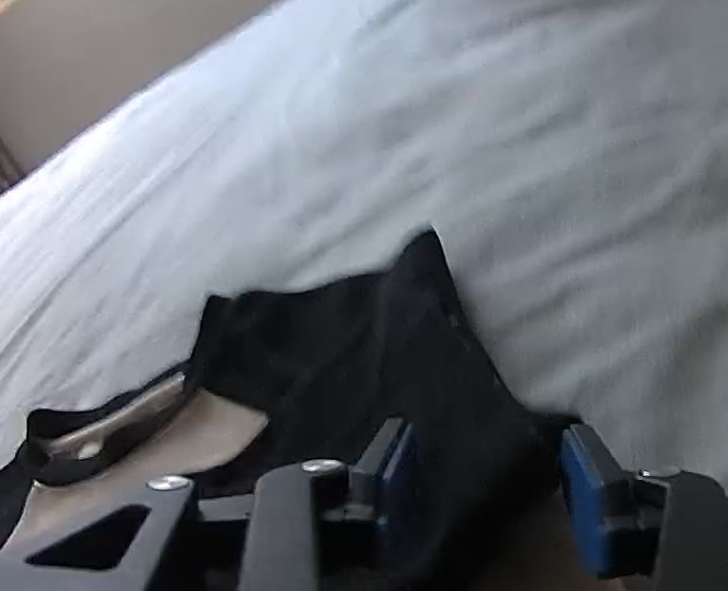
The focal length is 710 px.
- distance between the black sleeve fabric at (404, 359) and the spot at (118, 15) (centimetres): 233.7
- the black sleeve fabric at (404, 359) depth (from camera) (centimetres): 24.5
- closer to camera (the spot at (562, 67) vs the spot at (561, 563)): spot at (561, 563)
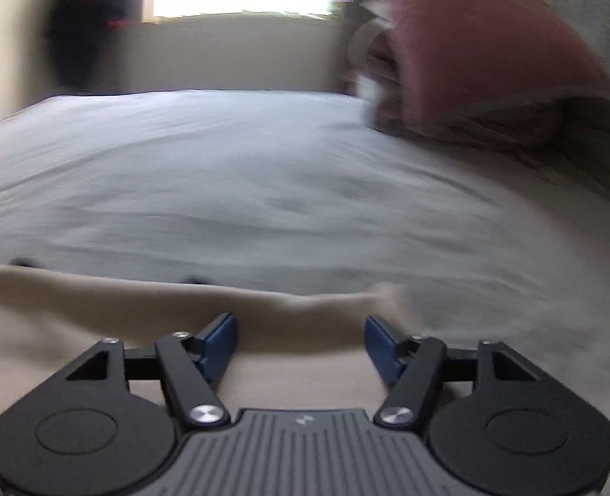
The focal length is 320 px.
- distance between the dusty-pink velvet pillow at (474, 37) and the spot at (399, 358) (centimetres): 53.3
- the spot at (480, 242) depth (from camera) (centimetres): 25.4
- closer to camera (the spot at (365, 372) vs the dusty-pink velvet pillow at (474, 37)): spot at (365, 372)
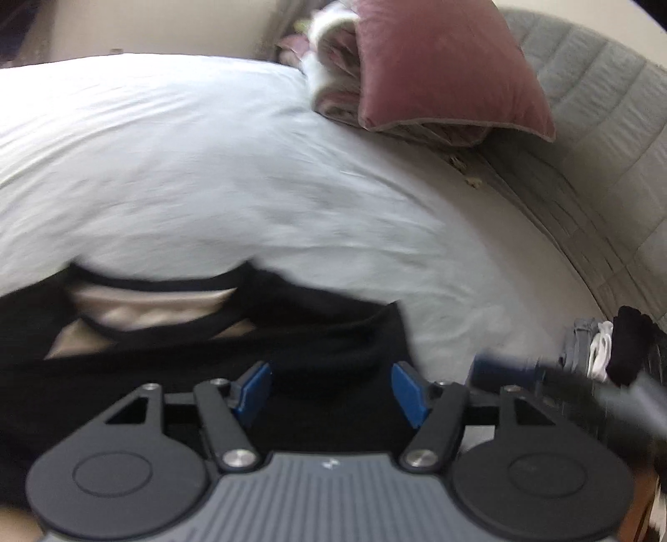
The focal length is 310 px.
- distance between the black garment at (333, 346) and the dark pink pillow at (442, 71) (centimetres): 51.3
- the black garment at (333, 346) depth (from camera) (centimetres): 22.7
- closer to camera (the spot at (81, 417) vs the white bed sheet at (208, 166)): spot at (81, 417)
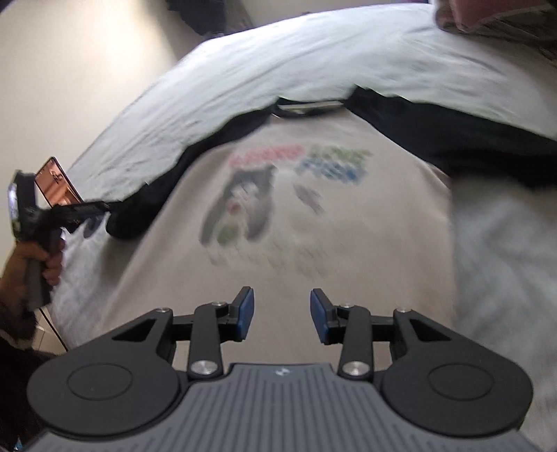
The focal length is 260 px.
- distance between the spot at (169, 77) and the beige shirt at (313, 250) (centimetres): 133.6
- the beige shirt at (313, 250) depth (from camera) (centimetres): 22.2
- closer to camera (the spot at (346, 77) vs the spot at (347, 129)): spot at (347, 129)
